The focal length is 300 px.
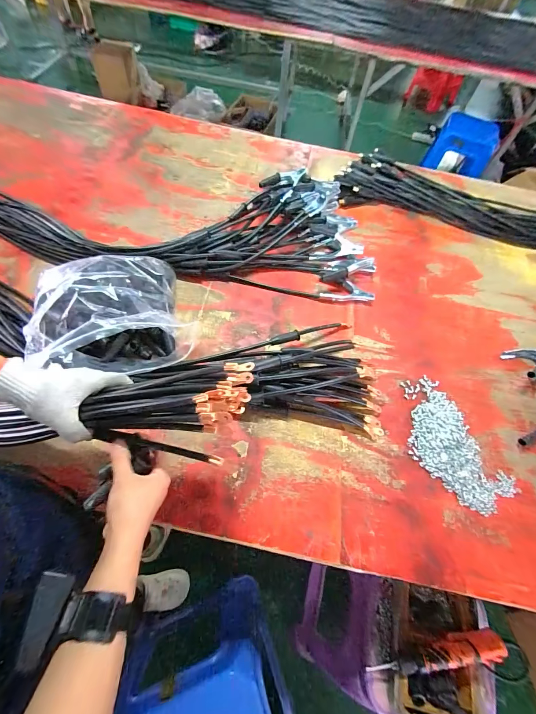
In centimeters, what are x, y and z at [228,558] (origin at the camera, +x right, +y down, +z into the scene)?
(-14.9, 75.6, 112.6)

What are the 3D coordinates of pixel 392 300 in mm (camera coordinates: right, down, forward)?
(312, -142, 754)

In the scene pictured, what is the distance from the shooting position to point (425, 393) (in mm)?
626

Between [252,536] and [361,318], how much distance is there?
506 mm

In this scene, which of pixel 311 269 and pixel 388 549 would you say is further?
pixel 311 269

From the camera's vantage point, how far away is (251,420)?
571mm

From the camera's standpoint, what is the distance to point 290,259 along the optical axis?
0.772 m

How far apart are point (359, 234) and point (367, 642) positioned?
997 mm

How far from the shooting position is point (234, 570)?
1.080 m

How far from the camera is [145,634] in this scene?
86.3cm

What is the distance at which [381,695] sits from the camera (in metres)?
0.636

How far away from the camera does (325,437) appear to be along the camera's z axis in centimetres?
56.8

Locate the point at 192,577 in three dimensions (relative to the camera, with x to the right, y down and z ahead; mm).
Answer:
(-266, 783, 1064)

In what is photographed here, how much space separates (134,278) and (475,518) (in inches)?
29.75

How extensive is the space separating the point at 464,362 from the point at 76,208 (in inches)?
41.76

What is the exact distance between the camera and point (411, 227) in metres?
0.891

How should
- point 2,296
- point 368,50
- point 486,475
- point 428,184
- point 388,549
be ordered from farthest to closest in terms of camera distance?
1. point 368,50
2. point 428,184
3. point 2,296
4. point 486,475
5. point 388,549

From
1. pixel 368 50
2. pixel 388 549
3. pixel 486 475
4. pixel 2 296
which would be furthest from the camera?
pixel 368 50

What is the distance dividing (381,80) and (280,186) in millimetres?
1739

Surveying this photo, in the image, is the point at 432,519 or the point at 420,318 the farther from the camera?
the point at 420,318

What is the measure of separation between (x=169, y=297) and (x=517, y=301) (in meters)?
0.872

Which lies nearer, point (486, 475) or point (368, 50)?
point (486, 475)

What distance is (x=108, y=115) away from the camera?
42.59 inches
